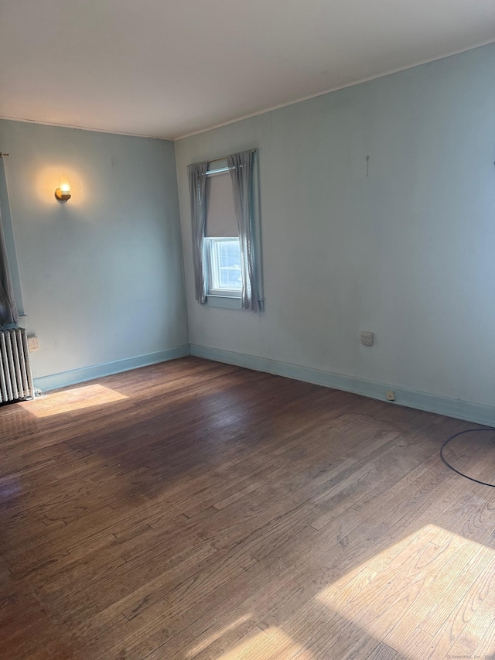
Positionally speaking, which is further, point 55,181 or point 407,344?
point 55,181

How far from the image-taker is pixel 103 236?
4910mm

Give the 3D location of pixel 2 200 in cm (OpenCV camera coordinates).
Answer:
(-224, -118, 417)

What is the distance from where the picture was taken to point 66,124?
448 cm

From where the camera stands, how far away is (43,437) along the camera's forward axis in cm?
350

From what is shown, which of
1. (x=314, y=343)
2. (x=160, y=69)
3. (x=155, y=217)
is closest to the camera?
(x=160, y=69)

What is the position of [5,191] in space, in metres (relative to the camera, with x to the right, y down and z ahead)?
(-2.22, -1.27, 4.19)

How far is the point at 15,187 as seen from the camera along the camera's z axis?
4250 millimetres

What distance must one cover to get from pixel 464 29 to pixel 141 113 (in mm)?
2721

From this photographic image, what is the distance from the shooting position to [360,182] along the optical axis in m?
3.79

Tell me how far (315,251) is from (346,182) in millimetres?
652

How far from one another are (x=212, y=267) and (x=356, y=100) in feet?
7.96

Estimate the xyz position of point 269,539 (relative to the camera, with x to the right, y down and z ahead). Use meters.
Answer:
(0.11, 1.00, 2.18)

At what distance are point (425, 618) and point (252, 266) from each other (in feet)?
11.6

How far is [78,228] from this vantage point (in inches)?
185

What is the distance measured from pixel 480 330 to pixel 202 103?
2.97 m

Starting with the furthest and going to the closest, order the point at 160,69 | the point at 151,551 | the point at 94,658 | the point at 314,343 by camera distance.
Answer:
the point at 314,343, the point at 160,69, the point at 151,551, the point at 94,658

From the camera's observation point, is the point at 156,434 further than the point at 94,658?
Yes

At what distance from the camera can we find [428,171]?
3375mm

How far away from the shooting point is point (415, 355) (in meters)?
3.65

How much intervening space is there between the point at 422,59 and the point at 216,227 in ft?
8.38

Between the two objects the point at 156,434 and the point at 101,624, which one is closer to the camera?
the point at 101,624

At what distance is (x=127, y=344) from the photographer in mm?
5234
